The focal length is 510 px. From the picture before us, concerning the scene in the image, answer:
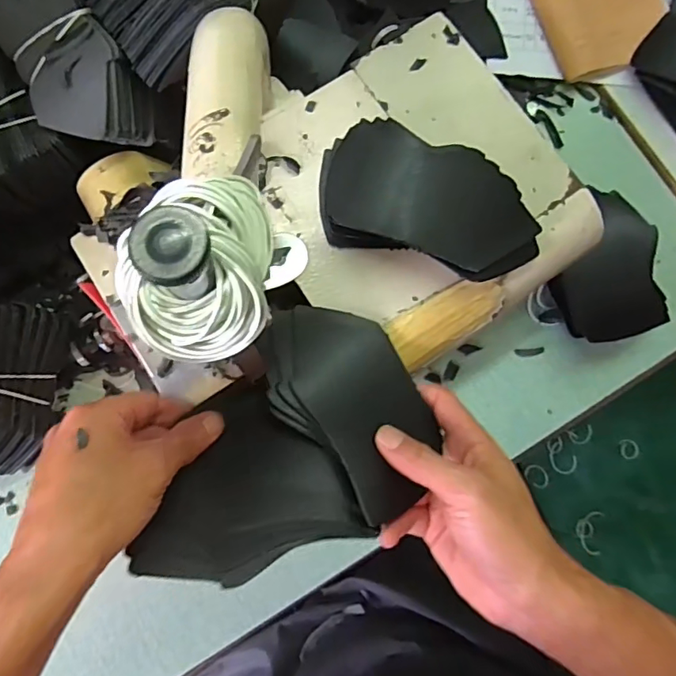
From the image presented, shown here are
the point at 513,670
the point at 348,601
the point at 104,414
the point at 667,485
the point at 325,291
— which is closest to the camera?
the point at 104,414

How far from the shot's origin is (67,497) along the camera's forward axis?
0.250 m

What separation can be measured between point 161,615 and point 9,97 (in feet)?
1.486

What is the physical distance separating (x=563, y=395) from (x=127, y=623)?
0.456 meters

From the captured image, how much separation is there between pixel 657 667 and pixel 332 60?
19.53 inches

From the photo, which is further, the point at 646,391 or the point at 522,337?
the point at 646,391

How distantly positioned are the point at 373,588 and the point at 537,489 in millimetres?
1005

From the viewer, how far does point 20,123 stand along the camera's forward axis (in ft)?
1.128

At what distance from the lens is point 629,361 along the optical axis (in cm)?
53.8

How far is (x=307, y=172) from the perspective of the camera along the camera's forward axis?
36.9 centimetres

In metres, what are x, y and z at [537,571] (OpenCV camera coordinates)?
(0.102, 0.119, 0.293)

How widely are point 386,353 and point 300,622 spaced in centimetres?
28.4

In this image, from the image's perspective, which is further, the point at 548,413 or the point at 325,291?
the point at 548,413

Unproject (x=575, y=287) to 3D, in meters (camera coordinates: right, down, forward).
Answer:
(0.213, -0.051, 0.486)

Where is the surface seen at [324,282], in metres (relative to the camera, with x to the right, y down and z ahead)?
(-0.012, -0.042, 0.363)

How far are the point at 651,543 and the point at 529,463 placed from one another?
0.374 metres

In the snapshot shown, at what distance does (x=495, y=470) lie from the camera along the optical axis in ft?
1.031

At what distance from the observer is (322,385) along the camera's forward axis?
1.103ft

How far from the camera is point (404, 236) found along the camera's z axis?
1.110 ft

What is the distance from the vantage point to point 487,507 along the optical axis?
0.963ft

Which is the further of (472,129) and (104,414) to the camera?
(472,129)

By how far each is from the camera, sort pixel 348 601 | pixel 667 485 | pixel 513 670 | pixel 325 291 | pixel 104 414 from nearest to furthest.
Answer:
pixel 104 414 → pixel 325 291 → pixel 513 670 → pixel 348 601 → pixel 667 485

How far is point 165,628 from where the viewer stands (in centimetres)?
46.9
